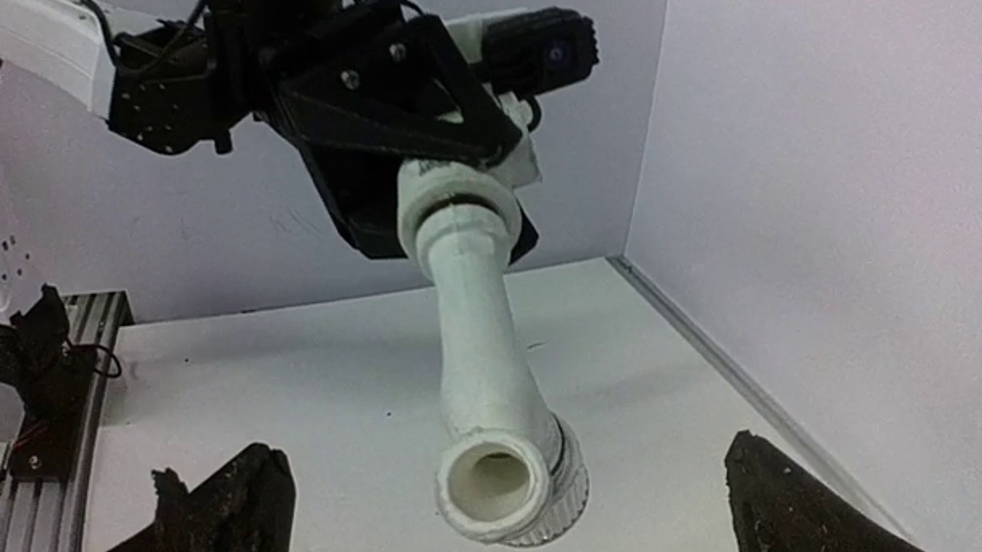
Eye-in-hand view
What's the spacing between the jaw tips and the stubby white pipe fitting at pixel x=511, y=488?
Options: 1.0 cm | 2.3 cm

1.0 cm

